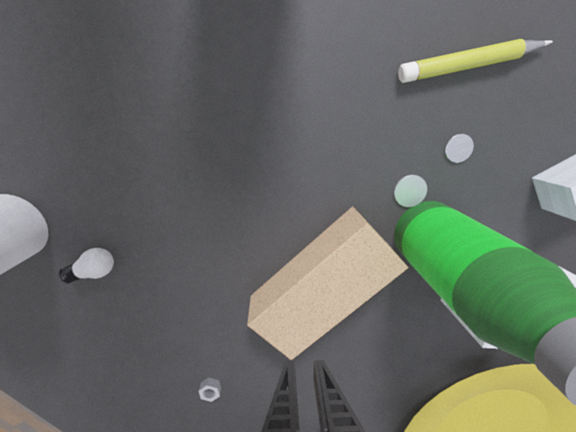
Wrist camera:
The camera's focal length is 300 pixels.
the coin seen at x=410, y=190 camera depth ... 211 mm
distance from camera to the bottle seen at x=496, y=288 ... 129 mm
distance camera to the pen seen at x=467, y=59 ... 177 mm
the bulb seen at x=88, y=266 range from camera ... 199 mm
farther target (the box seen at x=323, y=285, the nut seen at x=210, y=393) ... The nut
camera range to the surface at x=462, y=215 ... 187 mm
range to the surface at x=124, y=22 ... 172 mm
